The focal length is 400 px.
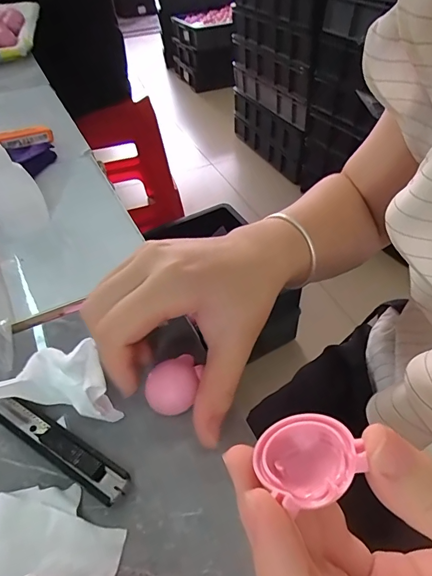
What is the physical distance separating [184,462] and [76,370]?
0.07 metres

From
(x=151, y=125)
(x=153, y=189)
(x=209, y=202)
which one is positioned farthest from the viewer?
(x=209, y=202)

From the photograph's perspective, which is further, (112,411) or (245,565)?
(112,411)

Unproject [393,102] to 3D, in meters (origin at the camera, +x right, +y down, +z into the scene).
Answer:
(0.121, -0.127, 0.271)

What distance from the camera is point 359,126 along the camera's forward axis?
138.1 centimetres

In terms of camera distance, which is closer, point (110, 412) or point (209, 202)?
point (110, 412)

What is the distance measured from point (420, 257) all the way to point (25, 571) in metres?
0.26

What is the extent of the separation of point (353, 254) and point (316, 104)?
125.3 centimetres

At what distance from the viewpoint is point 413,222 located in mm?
239

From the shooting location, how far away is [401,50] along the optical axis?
0.793 ft

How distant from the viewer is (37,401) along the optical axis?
212 mm

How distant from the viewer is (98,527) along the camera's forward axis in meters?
0.17

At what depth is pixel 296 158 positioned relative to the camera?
165.9 cm

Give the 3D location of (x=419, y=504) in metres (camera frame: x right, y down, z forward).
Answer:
(0.056, 0.060, 0.108)

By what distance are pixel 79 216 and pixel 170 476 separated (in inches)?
8.86

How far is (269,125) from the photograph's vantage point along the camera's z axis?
1.83 meters

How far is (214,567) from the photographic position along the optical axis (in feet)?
0.54

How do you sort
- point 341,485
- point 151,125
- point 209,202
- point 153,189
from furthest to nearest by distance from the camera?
point 209,202, point 153,189, point 151,125, point 341,485

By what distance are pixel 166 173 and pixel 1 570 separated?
5.071 ft

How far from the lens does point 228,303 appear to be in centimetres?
20.8

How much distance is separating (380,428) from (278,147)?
1.89 meters

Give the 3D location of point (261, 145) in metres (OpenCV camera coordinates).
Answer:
(0.229, -0.706, 1.989)
